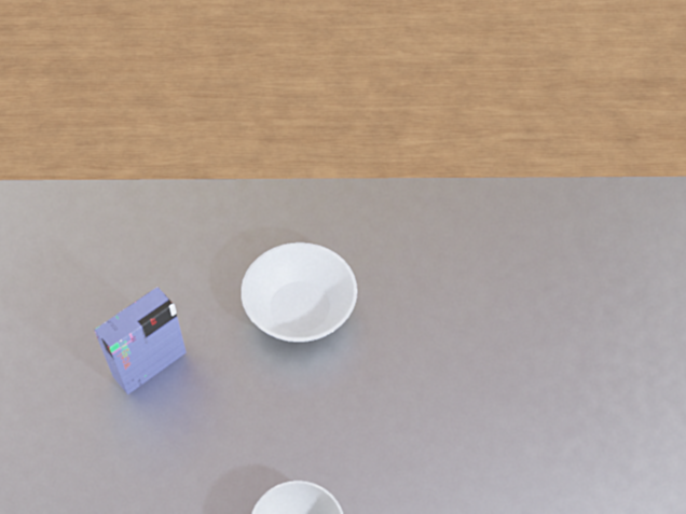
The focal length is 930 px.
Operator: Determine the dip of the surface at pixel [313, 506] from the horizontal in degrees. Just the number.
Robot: 55
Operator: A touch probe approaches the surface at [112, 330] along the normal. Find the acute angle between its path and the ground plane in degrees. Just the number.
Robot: 90
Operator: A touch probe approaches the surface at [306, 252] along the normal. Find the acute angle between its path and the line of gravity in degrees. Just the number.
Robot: 64
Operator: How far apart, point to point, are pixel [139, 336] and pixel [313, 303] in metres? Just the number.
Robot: 0.203
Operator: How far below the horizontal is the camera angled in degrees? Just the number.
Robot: 55
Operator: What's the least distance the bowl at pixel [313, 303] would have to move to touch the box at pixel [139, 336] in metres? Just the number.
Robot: 0.070
